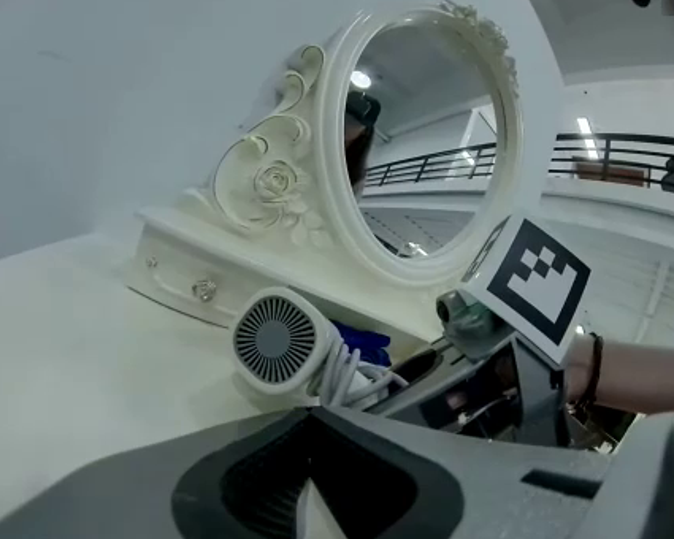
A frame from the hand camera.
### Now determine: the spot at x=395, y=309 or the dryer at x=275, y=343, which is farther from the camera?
the spot at x=395, y=309

